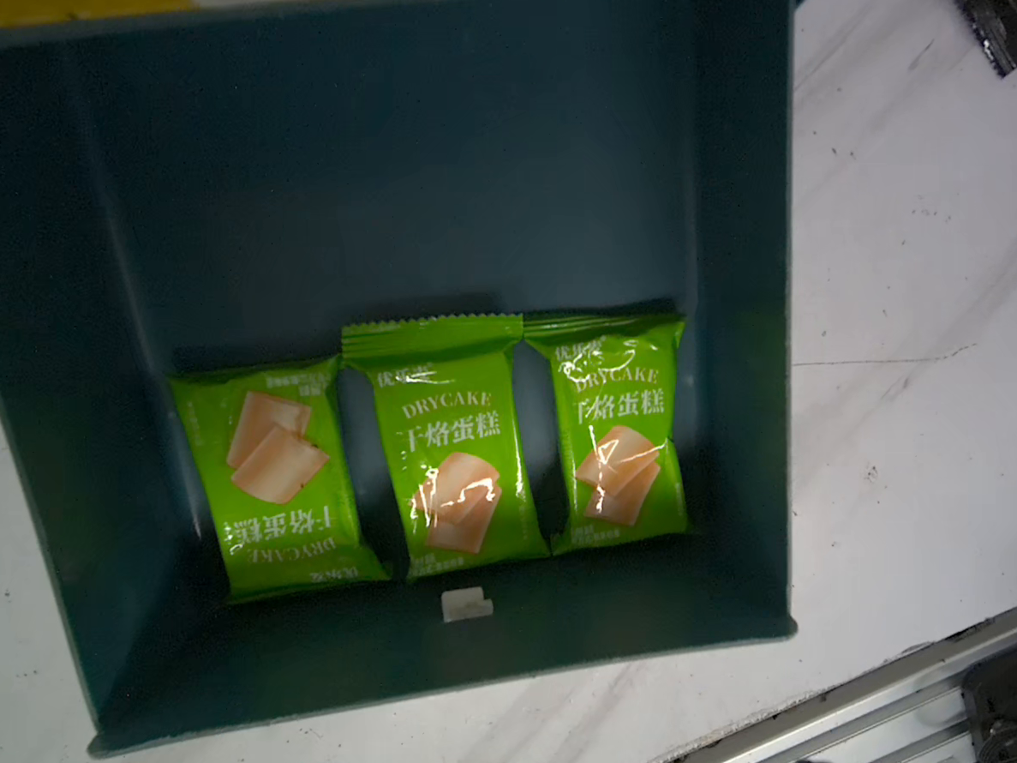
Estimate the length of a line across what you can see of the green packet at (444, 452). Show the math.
True span ≈ 9.4 cm
Edges: (430, 319), (457, 569)
Span in pixels = √((457 - 430)² + (569 - 319)²) = 251 px
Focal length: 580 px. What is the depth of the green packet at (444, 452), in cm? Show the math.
Distance = focal length × true span / span in pixels = 580 × 9.4 / 251 = 21.7 cm
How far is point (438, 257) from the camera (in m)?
0.22
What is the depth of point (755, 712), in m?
0.32
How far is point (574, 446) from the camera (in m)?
0.23
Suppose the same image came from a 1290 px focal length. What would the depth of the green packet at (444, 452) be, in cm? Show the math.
Distance = focal length × true span / span in pixels = 1290 × 9.4 / 251 = 48.3 cm
